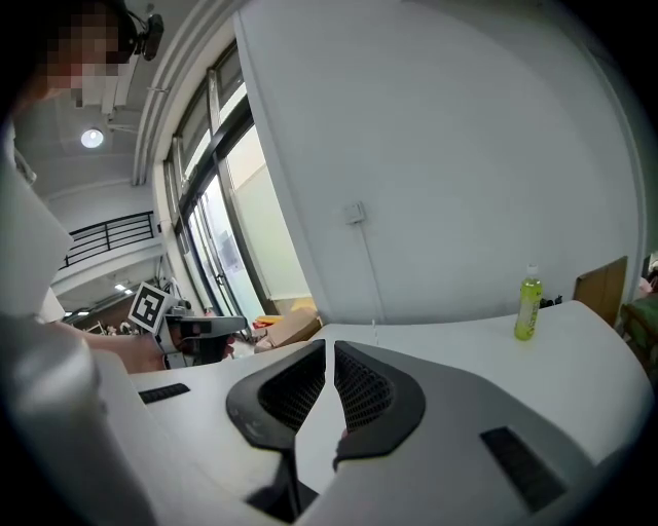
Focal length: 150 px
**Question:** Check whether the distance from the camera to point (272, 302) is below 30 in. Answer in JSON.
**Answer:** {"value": false}

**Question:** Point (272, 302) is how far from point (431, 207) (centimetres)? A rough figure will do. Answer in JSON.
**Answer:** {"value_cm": 166}

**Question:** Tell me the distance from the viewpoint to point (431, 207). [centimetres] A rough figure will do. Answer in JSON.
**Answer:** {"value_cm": 52}

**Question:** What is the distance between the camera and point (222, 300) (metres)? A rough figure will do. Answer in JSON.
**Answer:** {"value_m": 2.23}

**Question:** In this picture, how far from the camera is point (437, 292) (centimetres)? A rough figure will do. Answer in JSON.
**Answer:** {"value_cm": 59}

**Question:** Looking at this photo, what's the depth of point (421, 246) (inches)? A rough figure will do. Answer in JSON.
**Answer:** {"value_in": 23}

